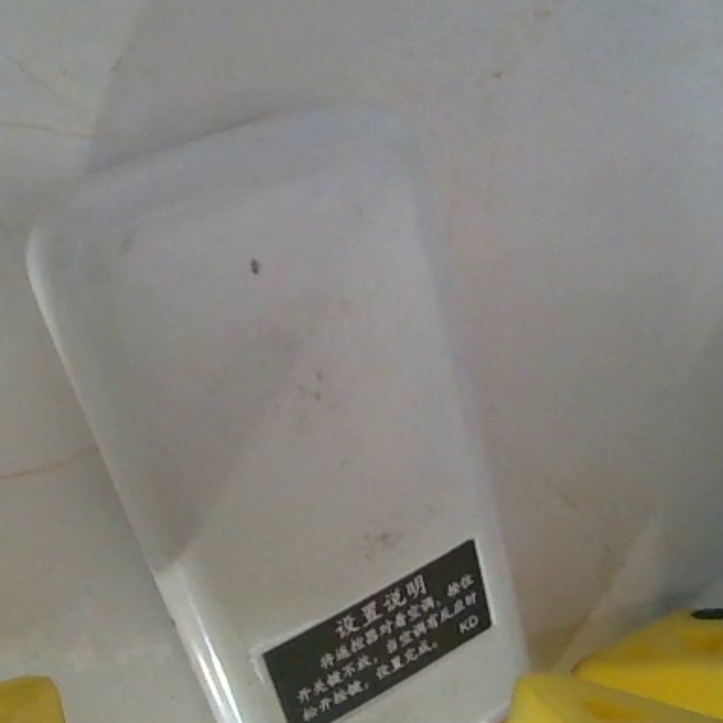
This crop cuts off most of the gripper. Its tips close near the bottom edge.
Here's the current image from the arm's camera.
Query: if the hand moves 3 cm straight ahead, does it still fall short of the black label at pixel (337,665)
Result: nope
